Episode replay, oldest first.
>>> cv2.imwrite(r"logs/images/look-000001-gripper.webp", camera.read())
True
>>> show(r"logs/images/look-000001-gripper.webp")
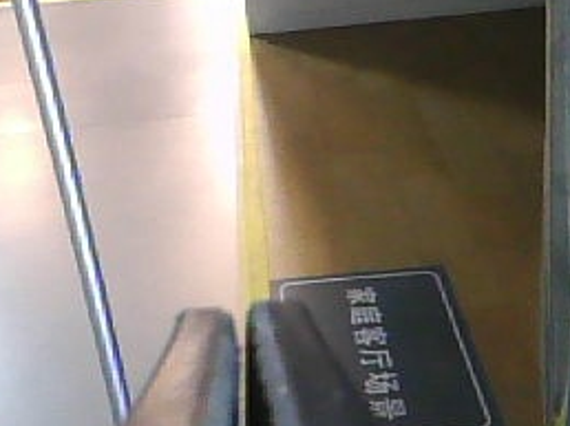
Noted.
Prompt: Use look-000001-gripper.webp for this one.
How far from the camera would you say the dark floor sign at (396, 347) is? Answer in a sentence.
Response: The depth of the dark floor sign at (396, 347) is 1.80 m.

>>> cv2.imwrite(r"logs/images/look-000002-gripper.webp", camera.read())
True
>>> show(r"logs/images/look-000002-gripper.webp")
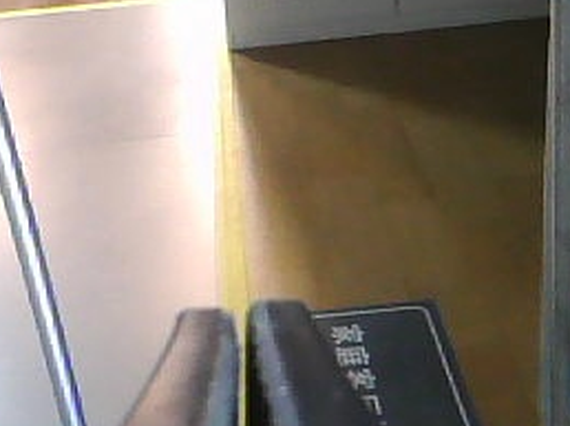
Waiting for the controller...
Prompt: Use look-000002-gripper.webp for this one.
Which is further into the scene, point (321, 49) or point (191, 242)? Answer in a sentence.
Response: Depth comparison of point (321, 49) and point (191, 242): the farther is point (321, 49).

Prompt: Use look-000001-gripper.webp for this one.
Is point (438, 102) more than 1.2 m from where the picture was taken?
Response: yep

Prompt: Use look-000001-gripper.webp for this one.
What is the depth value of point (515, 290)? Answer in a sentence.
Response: Relative to the camera, point (515, 290) sits at a depth of 1.94 m.

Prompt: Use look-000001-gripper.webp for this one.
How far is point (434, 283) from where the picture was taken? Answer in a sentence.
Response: The z-distance from the camera to point (434, 283) is 1.95 m.

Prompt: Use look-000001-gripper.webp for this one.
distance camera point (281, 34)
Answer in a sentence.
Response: The depth of point (281, 34) is 3.27 m.

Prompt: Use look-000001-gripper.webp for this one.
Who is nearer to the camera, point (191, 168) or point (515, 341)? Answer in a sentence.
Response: Point (191, 168) and point (515, 341) differ in depth, and the closer of them is point (515, 341).

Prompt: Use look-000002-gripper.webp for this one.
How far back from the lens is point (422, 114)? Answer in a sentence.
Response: From where the picture was taken, point (422, 114) is about 2.64 m away.

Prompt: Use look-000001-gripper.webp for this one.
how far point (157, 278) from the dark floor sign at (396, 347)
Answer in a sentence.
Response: The distance separating point (157, 278) and the dark floor sign at (396, 347) is roughly 0.51 m.

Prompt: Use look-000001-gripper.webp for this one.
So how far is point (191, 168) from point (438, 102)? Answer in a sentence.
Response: From point (191, 168) to point (438, 102) it is 0.65 m.

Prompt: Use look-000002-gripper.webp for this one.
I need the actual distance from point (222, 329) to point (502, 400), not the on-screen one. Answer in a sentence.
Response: From point (222, 329) to point (502, 400) it is 1.61 m.

